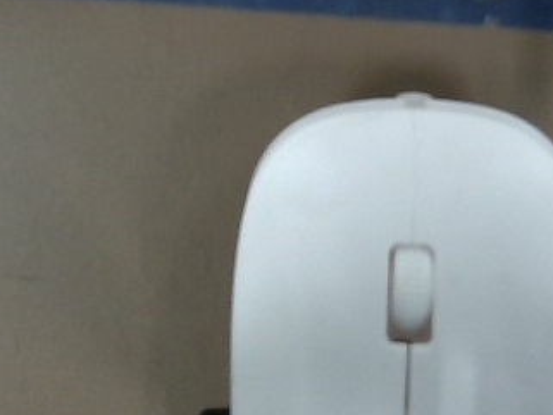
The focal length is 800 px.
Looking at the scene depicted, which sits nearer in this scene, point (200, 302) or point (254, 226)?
point (254, 226)

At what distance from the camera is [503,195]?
4.73 inches

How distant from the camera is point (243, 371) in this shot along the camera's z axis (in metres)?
0.131

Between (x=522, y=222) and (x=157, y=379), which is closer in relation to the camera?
(x=522, y=222)

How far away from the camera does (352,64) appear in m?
0.136

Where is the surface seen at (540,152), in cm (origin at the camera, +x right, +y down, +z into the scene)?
(4.1, -0.8, 12.0)

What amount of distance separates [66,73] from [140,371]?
6.3cm

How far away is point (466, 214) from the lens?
0.397 feet

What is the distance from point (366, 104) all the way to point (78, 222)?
6.3cm

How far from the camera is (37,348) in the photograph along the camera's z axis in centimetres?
16.8

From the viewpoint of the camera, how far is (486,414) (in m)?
0.129

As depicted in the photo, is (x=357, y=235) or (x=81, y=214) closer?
(x=357, y=235)

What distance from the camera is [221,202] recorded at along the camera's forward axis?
150mm

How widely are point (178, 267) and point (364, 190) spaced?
5.0 cm

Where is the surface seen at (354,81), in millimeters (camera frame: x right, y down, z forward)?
(14, -22, 138)

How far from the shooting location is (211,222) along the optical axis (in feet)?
0.499

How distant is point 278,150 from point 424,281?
31mm

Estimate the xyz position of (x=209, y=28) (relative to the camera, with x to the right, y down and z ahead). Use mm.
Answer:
(-12, -31, 137)

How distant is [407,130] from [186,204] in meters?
0.049

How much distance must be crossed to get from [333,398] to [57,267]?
6.2cm

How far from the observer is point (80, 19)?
0.139m
